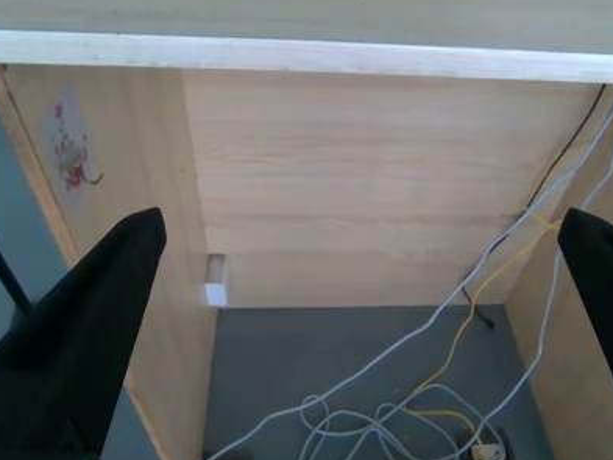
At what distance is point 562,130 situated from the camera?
963 mm

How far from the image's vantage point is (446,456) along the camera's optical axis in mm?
1107

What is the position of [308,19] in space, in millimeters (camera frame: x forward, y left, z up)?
(293, -1, 117)

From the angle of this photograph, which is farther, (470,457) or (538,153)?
(470,457)

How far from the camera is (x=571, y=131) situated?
0.966 m

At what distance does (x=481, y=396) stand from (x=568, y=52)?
107.0cm

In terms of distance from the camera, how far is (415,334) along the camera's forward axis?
1287 millimetres

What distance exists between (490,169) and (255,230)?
1.651ft

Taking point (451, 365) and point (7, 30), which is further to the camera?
point (451, 365)

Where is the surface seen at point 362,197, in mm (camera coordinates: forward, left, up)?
(1069, -117, 65)

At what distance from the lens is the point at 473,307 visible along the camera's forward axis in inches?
52.69

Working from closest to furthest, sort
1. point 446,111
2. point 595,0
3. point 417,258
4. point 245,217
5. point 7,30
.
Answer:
1. point 7,30
2. point 595,0
3. point 446,111
4. point 245,217
5. point 417,258

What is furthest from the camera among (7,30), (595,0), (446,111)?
(446,111)

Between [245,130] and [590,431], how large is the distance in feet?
2.906

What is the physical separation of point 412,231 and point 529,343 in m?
0.412

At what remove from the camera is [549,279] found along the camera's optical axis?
1.135 m

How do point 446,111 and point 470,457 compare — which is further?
point 470,457

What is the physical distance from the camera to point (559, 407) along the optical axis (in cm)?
110.3

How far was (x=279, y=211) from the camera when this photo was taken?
1.089 m

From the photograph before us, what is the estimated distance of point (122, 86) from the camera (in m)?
0.543

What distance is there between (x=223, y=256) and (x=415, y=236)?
0.433 m

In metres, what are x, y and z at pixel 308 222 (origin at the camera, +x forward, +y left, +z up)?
(1.116, -0.005, 0.014)

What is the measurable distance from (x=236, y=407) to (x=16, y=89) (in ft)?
3.183
